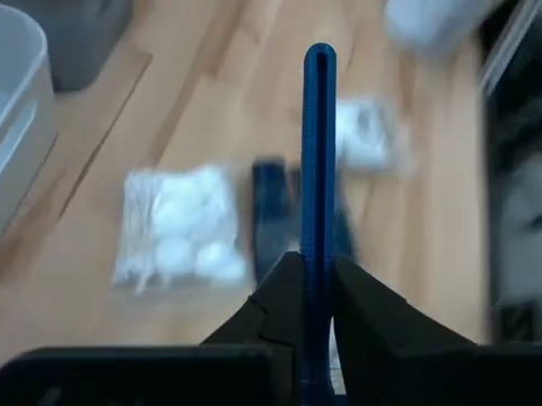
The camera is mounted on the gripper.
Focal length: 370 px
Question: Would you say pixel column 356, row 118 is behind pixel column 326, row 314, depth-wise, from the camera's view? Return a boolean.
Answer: True

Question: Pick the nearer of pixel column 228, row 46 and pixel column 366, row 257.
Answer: Pixel column 366, row 257.

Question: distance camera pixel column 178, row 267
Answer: 9.7 inches.

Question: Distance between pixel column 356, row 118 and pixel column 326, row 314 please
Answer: 10.7 inches.

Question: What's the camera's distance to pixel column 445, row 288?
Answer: 12.7 inches.

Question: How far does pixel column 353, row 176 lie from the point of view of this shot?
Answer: 13.5 inches.

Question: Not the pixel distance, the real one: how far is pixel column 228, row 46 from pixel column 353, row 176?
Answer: 7.0 inches.

